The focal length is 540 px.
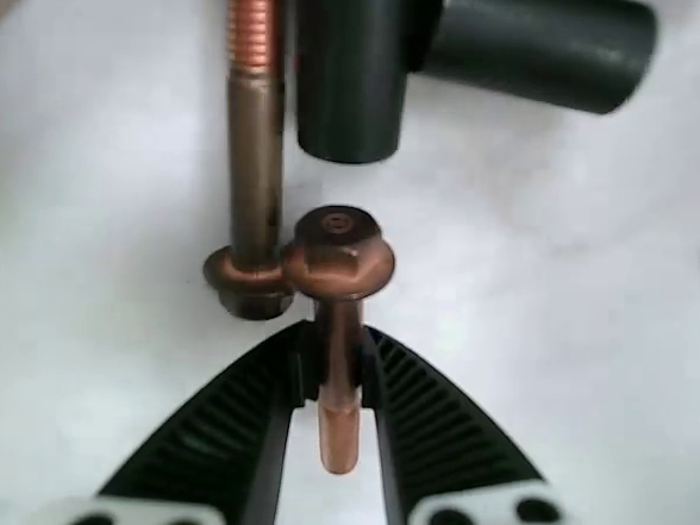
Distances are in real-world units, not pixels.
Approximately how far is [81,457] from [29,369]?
0.121 ft

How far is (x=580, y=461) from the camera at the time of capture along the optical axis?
0.569 feet

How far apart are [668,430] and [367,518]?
0.336 feet

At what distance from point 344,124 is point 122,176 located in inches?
2.16

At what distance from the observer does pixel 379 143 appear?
0.095 meters

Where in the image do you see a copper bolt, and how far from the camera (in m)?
(338,254), 0.100 m

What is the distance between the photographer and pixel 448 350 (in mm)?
147

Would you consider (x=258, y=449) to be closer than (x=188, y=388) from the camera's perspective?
Yes

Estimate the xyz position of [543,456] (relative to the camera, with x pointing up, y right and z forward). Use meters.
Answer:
(-0.062, 0.062, 0.172)

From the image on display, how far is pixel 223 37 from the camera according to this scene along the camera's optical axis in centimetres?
10.3

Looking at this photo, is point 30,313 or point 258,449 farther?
point 30,313

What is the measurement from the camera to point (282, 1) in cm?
9.6

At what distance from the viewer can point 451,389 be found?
4.21 inches

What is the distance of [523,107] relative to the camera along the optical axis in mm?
112

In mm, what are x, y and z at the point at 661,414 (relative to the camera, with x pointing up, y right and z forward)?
(-46, 95, 163)

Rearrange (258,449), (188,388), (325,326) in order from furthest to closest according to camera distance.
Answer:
(188,388) > (325,326) > (258,449)

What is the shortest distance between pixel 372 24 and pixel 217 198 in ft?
0.175

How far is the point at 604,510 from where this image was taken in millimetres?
188
